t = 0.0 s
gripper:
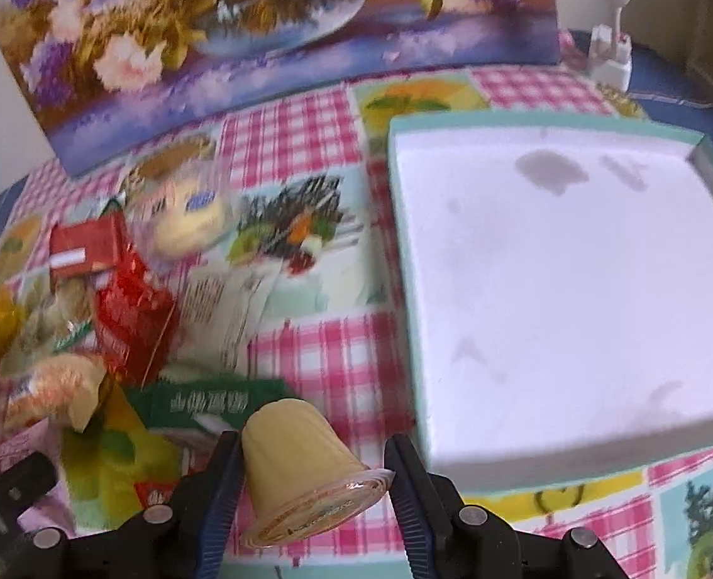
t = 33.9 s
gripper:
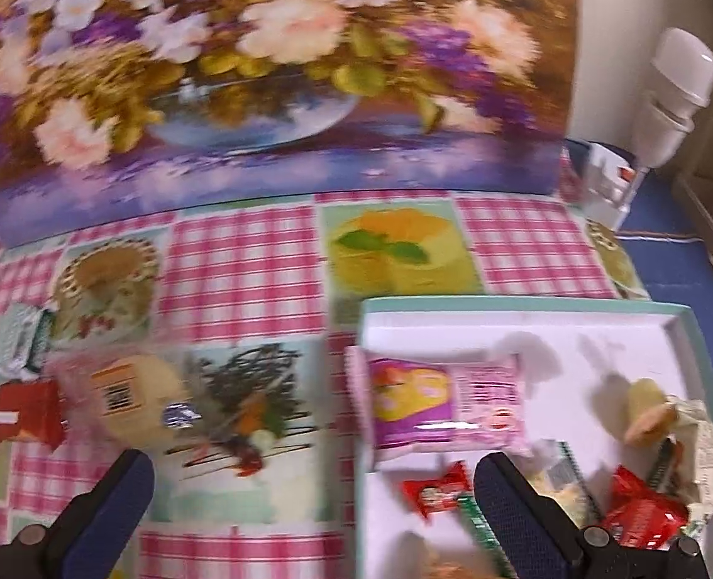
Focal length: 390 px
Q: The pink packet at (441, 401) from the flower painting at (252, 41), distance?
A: My estimate is 26.9 centimetres.
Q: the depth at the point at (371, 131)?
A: About 29.4 centimetres.
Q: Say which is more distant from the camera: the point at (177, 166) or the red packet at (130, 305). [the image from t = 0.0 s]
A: The point at (177, 166) lies farther out.
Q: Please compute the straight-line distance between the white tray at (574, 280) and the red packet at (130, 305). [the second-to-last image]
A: That's roughly 25.6 centimetres.
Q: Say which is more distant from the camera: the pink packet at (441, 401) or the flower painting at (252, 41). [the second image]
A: The flower painting, I'd say.
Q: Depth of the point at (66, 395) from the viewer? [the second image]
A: It's about 21.1 centimetres away.
